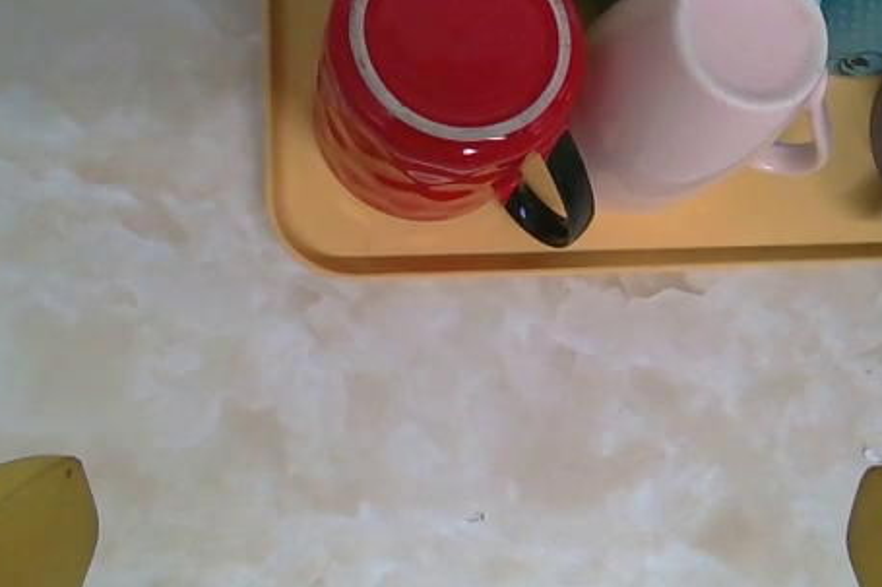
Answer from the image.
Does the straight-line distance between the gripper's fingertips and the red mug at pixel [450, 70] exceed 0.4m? no
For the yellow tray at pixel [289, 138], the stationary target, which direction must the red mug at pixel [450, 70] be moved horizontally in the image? left
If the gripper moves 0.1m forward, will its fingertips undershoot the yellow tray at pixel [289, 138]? yes
